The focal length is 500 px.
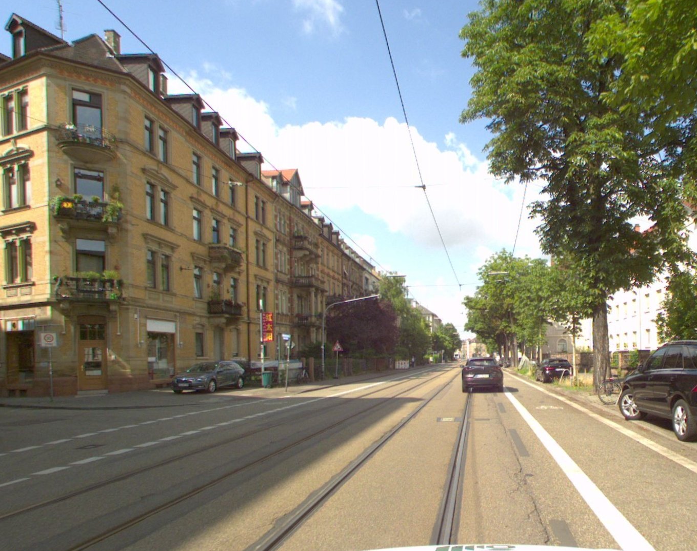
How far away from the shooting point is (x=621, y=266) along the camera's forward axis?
14.9 metres

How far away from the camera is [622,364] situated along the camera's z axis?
86.0ft

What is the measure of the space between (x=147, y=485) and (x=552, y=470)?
5063 millimetres

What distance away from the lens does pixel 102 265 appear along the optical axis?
28.6m

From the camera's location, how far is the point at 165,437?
1098 cm

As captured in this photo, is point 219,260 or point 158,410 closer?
point 158,410

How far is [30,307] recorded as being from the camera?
1097 inches

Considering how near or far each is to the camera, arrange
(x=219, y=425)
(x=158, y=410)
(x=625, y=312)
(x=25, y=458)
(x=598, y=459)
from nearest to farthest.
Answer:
(x=598, y=459), (x=25, y=458), (x=219, y=425), (x=158, y=410), (x=625, y=312)

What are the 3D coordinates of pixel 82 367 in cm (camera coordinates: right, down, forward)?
(-1227, 461, 2724)

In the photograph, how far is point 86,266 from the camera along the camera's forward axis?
93.1ft

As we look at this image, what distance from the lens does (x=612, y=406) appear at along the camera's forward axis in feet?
40.9

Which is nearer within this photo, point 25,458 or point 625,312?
point 25,458

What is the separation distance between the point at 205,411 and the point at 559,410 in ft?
36.1

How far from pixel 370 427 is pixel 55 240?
2216 centimetres

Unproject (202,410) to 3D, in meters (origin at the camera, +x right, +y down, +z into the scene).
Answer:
(-4.57, 4.43, 17.43)

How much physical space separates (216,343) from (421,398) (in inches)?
876

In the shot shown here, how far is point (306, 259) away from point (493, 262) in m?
21.1

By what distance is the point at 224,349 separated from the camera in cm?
3698

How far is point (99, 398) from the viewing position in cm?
2514

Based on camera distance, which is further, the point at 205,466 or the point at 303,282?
the point at 303,282

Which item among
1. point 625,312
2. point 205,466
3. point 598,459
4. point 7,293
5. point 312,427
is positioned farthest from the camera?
point 625,312

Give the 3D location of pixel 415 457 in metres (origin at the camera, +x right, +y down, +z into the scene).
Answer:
(0.98, 2.64, 7.07)

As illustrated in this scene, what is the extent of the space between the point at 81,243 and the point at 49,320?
3.97 metres
